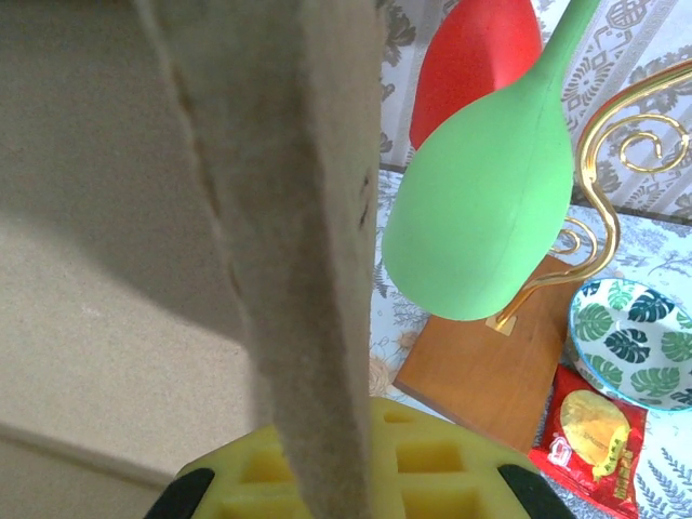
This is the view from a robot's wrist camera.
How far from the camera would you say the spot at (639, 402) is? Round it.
33 centimeters.

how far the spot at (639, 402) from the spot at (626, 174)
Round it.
29 centimeters.

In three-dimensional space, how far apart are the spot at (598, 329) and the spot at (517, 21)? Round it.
31 centimeters.

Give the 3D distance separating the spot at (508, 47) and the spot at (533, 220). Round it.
13 centimeters.

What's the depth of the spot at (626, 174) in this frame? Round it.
50 centimeters.

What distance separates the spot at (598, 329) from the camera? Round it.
41 centimeters.

